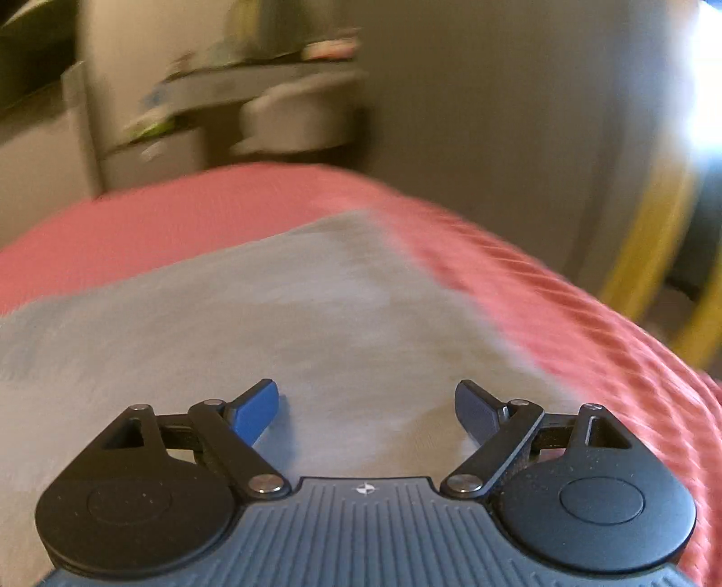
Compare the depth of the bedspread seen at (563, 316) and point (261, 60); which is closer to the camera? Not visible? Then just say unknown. the bedspread seen at (563, 316)
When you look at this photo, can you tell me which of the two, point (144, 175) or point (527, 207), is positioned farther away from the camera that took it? point (144, 175)
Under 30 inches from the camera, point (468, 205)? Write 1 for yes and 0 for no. 0
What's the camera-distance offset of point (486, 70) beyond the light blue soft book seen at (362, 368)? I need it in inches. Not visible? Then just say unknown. unknown
